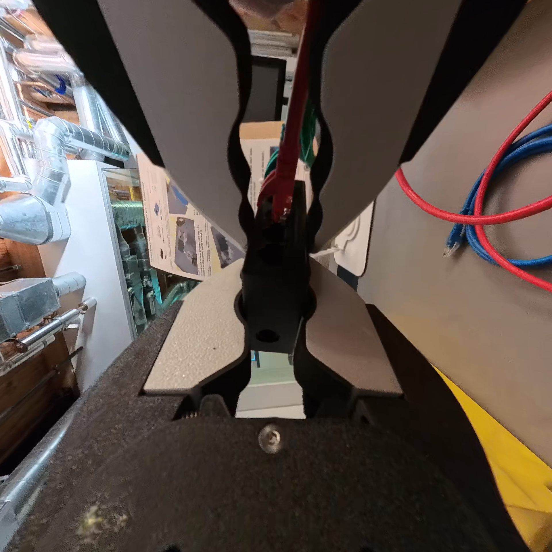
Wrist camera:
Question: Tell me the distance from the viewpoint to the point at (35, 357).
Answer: 2.74 metres

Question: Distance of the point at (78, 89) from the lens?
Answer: 2.60 metres

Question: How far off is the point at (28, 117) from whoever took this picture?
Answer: 2.47 metres

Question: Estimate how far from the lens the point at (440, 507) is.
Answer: 0.04 metres

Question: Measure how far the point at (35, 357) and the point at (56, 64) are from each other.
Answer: 3.14 metres

